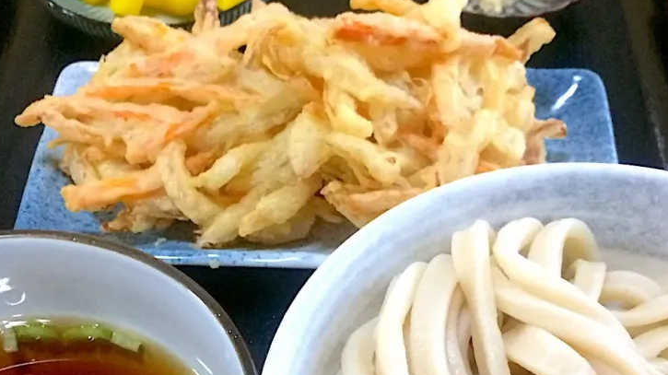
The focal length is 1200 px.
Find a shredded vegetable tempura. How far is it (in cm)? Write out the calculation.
Location: (296, 116)
Endpoints: (17, 122), (527, 84)
Span in the image = sqrt((527 - 17)**2 + (122 - 84)**2) = 511 px
Physical span ~ 19.0 cm
Depth = focal length * physical span / span in the image = 1200 * 19.0 / 511 = 44.6 cm
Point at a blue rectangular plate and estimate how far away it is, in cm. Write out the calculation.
Location: (302, 254)
Endpoints: (15, 226), (609, 127)
Span in the image = sqrt((609 - 15)**2 + (226 - 127)**2) = 602 px
Physical span ~ 23.4 cm
Depth = focal length * physical span / span in the image = 1200 * 23.4 / 602 = 46.6 cm
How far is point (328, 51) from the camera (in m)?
0.434
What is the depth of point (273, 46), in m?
0.442
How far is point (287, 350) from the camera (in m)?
0.321
